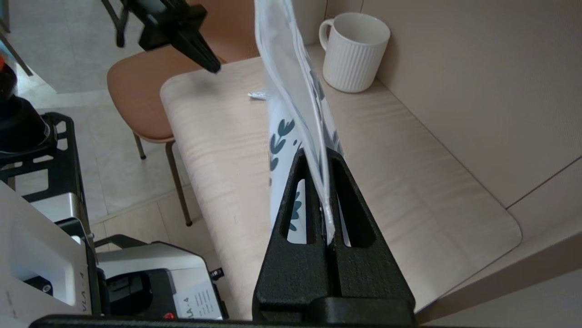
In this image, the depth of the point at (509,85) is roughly 34.5 centimeters.
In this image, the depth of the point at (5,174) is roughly 53.2 centimeters.
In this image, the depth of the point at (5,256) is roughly 28.2 centimeters.
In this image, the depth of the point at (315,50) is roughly 57.1 centimeters.
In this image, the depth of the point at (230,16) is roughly 77.1 centimeters.
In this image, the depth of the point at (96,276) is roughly 48.9 centimeters.
